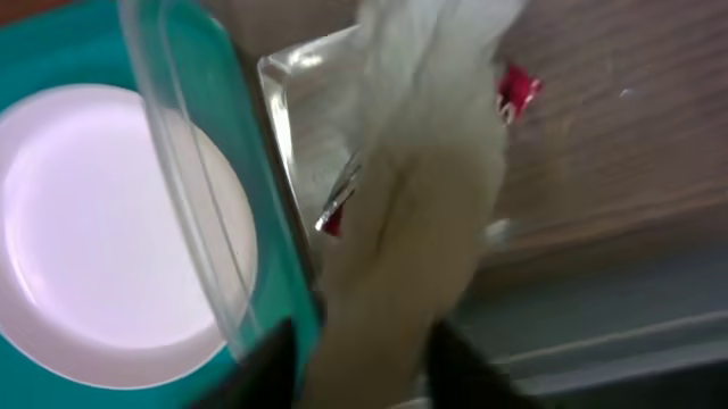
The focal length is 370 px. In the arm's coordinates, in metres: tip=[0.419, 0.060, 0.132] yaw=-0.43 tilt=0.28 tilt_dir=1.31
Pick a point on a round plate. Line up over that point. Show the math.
Round plate: at (107, 318)
Going straight down, the gripper lands at: (372, 227)
Error right in the image: about -0.175 m
Error up in the image: about -0.064 m
Image right, in the arm's axes = (cos(yaw), sin(yaw)) = (cos(-0.43), sin(-0.43)) = (0.909, -0.417)
Image up, in the arm's axes = (-sin(yaw), cos(yaw)) = (0.417, 0.909)
Move = error right * image right + error up * image up = -0.175 * (0.909, -0.417) + (-0.064) * (0.417, 0.909) = (-0.186, 0.015) m
New position = tip + move = (0.419, 0.060) + (-0.186, 0.015) = (0.233, 0.075) m
Length of the move = sqrt((-0.186)^2 + 0.015^2) = 0.187 m
Lined up to begin with (within 0.02 m)? 0.187 >= 0.02, so no
